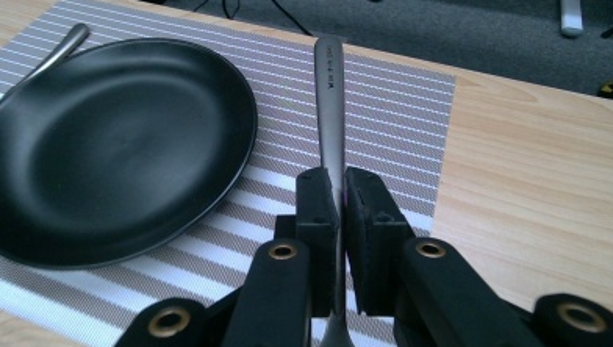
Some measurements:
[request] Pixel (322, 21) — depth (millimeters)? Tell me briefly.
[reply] Approximately 1275 millimeters.
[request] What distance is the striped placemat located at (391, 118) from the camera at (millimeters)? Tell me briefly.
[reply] It's about 289 millimeters away.
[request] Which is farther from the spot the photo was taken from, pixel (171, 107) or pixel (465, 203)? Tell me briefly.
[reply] Pixel (171, 107) is deeper.
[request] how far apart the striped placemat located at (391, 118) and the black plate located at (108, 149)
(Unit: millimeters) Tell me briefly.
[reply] The distance is about 232 millimeters.
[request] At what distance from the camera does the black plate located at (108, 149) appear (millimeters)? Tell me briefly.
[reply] It's about 269 millimeters away.
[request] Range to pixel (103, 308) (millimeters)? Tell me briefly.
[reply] Depth: 216 millimeters.
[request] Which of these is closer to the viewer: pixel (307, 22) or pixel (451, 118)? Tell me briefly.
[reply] Should be pixel (451, 118).
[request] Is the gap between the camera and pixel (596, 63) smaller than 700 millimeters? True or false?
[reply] false
